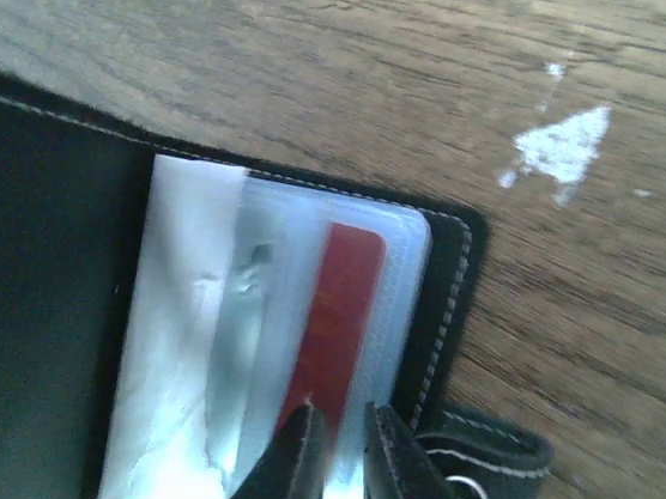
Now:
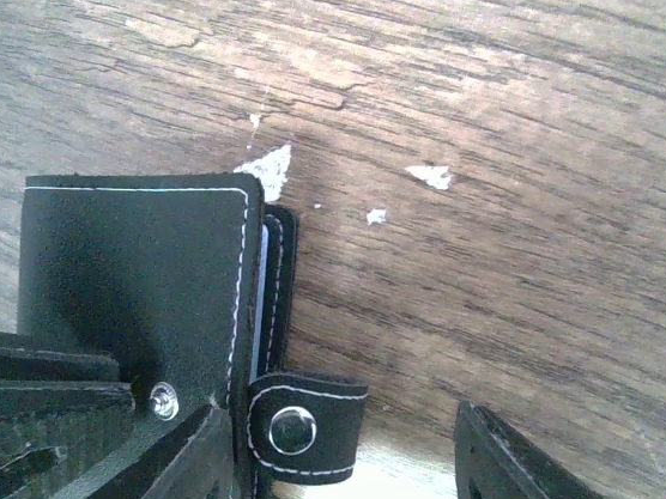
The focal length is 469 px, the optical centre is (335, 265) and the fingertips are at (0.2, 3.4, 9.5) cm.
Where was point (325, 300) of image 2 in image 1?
[637, 322]
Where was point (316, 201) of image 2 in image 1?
[642, 187]
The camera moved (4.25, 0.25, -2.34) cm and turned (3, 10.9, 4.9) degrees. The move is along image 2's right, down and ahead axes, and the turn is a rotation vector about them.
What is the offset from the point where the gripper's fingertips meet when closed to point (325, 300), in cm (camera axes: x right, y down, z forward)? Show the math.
In image 1: (637, 322)
Lens distortion: small
Without the rotation = (637, 322) rotated by (-3, -10.9, -4.9) degrees = (529, 320)
Shift in x = 529 - 325 = 204 px
Pixels from centre = 529 - 335 = 194 px
Depth = (focal length · move right - pixels from centre · move ahead) / shift = (469 · 4.25 - 194 · (-2.34)) / 204 = (1993.25 - (-453.96)) / 204 = 2447.21 / 204 = 12.0 cm
Right of the camera = (x - centre x) · depth / focal length = (325 - 335) · 12.0 / 469 = -0.3 cm
Down from the camera = (y - centre y) · depth / focal length = (300 - 265) · 12.0 / 469 = 0.9 cm
Offset = (right, down, depth) - fingertips = (-0.3, 0.9, 12.0) - (0.2, 3.4, 9.5) = (-0.5, -2.5, 2.5) cm
Is that point where the fingertips would close? no
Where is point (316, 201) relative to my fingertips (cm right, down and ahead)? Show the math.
In image 1: (642, 187)
Lens distortion: small
Without the rotation = (642, 187) rotated by (-3, -10.9, -4.9) degrees = (520, 199)
Shift in x = 520 - 316 = 204 px
Pixels from centre = 520 - 335 = 185 px
Depth = (focal length · move right - pixels from centre · move ahead) / shift = (469 · 4.25 - 185 · (-2.34)) / 204 = (1993.25 - (-432.9)) / 204 = 2426.15 / 204 = 11.9 cm
Right of the camera = (x - centre x) · depth / focal length = (316 - 335) · 11.9 / 469 = -0.5 cm
Down from the camera = (y - centre y) · depth / focal length = (201 - 265) · 11.9 / 469 = -1.6 cm
Offset = (right, down, depth) - fingertips = (-0.5, -1.6, 11.9) - (0.2, 3.4, 9.5) = (-0.7, -5.0, 2.4) cm
Is that point where the fingertips would close? no
